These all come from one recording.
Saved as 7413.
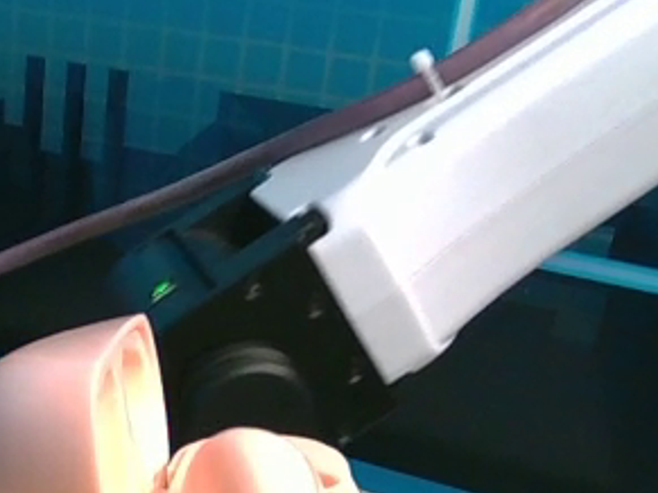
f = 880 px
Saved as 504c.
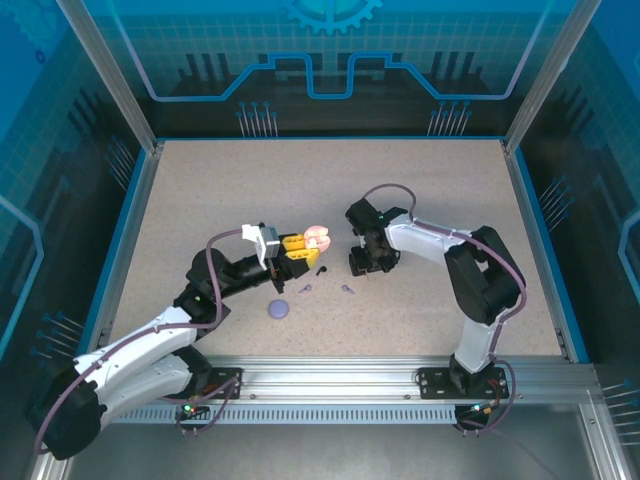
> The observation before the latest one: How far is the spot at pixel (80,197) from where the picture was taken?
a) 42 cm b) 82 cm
b
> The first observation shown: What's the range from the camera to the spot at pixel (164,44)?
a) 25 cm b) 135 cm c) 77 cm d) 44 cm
c
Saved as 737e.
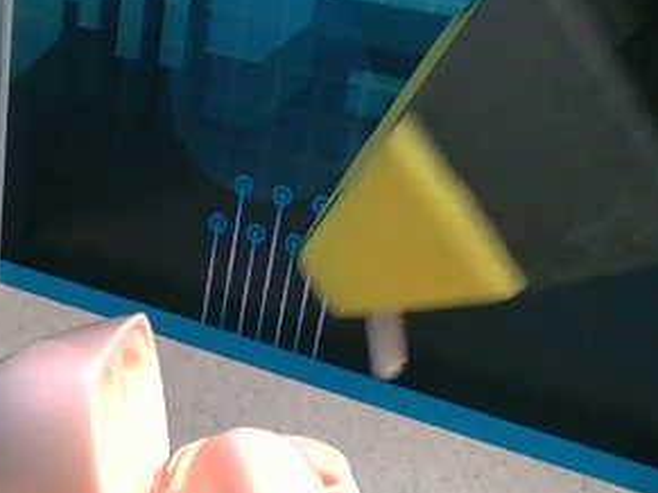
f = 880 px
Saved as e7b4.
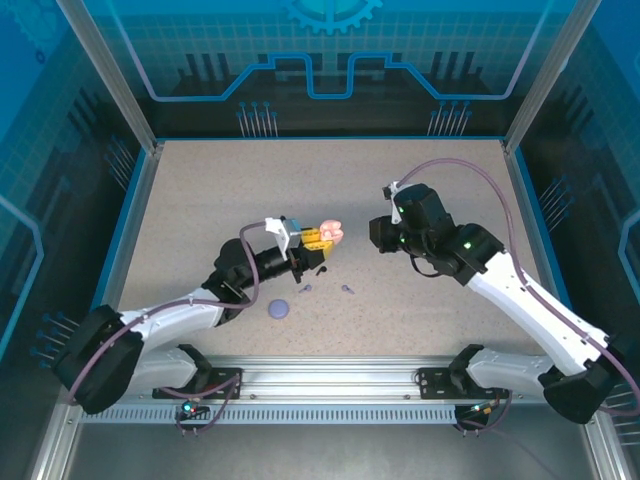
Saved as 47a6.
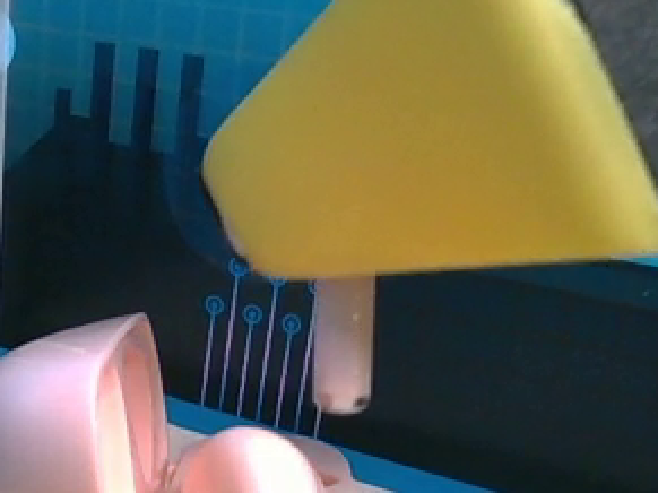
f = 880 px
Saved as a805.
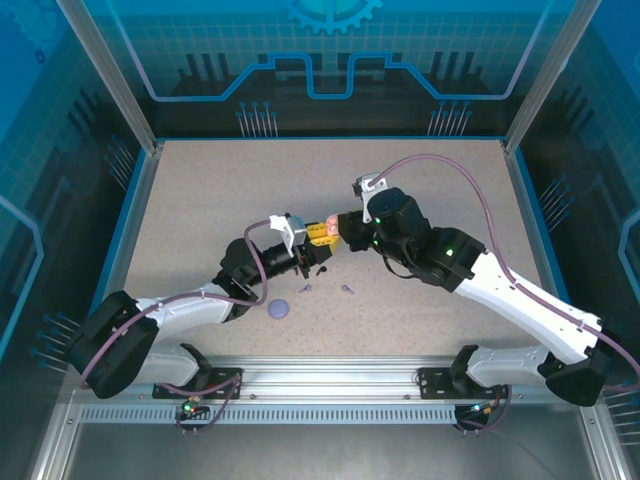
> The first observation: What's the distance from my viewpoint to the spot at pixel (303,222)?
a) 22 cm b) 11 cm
a
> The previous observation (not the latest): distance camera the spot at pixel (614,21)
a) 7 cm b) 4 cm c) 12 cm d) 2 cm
a
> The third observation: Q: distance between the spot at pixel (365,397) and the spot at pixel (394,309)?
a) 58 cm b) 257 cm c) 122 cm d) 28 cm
a
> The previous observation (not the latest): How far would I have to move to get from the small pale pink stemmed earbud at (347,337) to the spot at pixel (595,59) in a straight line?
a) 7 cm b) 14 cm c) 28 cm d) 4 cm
d
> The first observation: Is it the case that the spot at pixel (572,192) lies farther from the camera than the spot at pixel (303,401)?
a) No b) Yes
b
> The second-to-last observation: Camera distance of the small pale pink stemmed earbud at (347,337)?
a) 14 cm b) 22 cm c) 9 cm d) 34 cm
c
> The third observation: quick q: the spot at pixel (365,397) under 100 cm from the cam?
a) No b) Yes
b
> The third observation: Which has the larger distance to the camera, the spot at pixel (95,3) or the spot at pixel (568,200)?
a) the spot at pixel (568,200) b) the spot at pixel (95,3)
b
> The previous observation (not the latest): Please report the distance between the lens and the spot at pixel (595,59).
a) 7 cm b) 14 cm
a
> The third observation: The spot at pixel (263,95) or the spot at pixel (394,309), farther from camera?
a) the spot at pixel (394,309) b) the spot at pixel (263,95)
b
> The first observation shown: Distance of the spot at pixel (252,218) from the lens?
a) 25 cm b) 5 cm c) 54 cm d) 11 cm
a
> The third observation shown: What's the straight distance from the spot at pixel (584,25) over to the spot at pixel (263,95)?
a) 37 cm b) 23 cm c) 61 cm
c
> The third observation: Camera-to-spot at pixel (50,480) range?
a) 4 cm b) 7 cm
b
